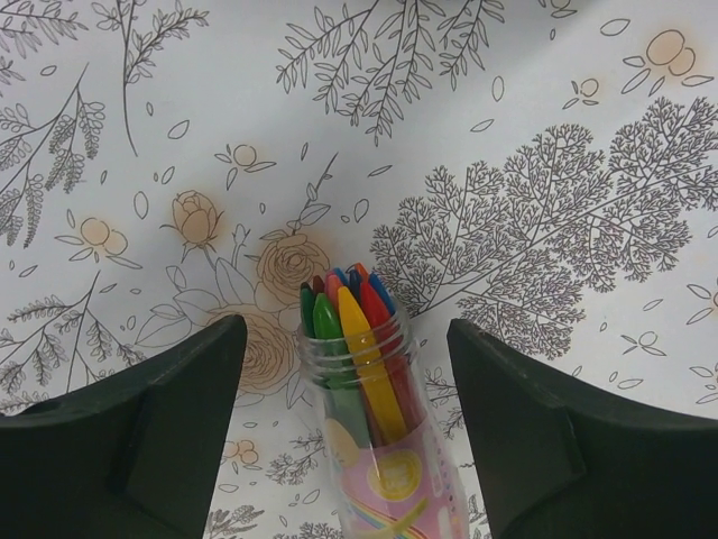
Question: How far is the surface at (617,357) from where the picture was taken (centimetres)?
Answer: 17.6

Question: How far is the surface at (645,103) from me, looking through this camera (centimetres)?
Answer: 14.3

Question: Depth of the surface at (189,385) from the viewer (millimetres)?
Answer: 101

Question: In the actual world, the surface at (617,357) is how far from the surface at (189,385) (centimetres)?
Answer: 16.3

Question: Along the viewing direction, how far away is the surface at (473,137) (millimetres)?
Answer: 147

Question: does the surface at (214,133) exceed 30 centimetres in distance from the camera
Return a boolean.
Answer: false

